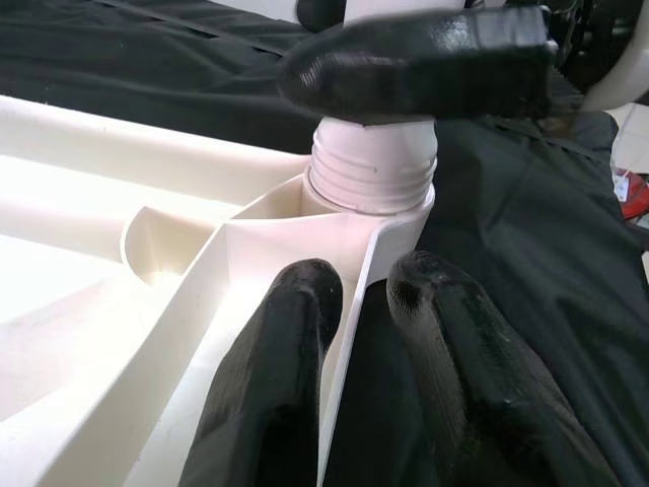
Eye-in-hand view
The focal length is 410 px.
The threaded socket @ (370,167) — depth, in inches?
about 6.0 inches
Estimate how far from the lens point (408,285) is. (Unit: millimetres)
about 86 millimetres
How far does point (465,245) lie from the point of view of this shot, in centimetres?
about 23.0 centimetres
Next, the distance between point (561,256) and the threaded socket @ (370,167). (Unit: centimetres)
about 14.6 centimetres
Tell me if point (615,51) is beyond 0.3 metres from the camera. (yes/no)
no
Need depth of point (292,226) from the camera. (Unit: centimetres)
about 16.8 centimetres
